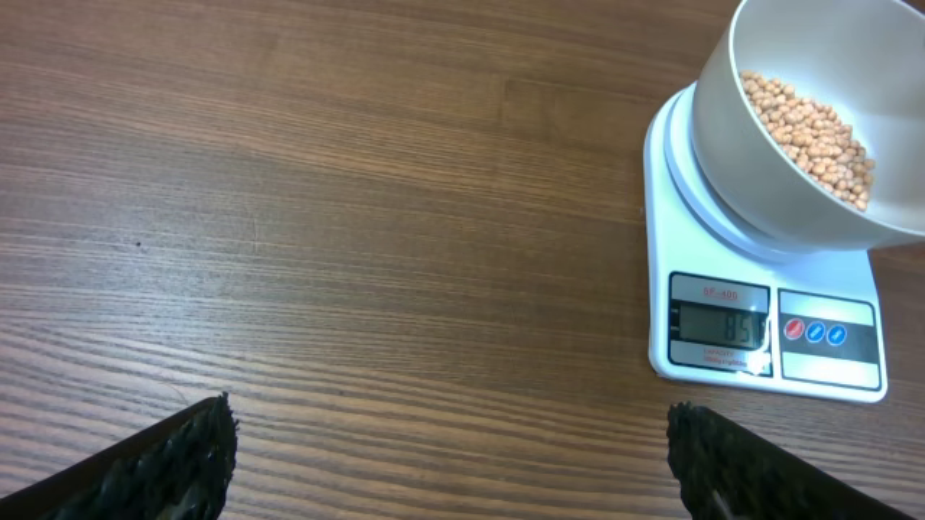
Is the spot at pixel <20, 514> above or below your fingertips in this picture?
Below
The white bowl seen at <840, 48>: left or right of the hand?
right
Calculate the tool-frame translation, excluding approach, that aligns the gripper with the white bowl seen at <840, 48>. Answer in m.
right 0.241, up 0.064
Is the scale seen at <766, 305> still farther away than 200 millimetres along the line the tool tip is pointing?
No
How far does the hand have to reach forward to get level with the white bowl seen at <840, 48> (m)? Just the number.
0.258
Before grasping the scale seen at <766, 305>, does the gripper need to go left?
No
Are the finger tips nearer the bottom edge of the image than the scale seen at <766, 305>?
Yes
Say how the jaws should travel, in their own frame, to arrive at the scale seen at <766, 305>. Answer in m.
right 0.185, down 0.077, forward 0.173
